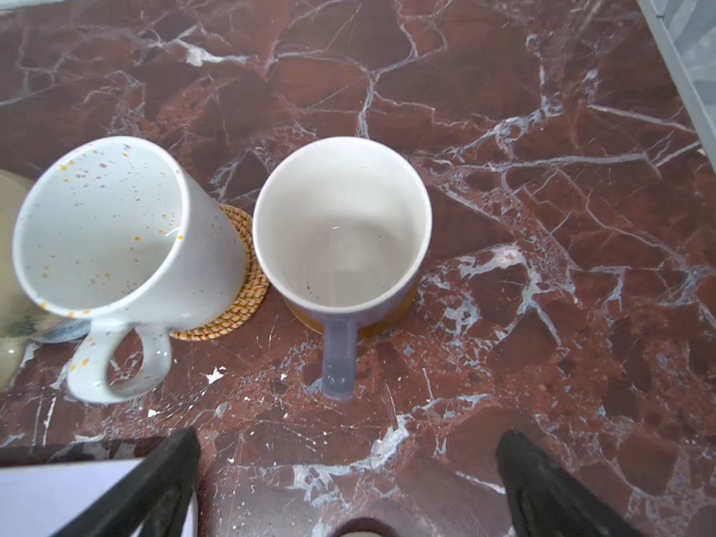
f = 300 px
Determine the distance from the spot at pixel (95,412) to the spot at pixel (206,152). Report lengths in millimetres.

That's roughly 214 mm.

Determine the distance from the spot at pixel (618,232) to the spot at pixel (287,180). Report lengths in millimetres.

That's roughly 254 mm.

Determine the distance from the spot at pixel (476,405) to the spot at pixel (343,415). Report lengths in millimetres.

That's roughly 92 mm.

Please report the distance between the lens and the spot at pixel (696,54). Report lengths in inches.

The spot at pixel (696,54) sits about 13.2 in away.

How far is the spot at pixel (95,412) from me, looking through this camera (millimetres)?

214 mm or so.

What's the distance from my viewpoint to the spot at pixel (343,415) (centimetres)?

Depth: 21.2 cm.

